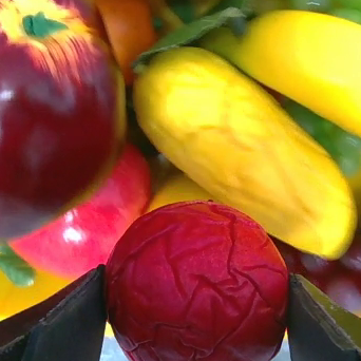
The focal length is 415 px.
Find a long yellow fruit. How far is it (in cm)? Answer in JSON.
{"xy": [239, 146], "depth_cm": 16.8}
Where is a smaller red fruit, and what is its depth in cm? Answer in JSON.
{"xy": [81, 230], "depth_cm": 19.0}
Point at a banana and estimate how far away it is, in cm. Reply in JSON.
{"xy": [355, 81], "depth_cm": 16.0}
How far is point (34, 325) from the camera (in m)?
0.087
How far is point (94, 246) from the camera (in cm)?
19.5
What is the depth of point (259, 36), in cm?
15.9
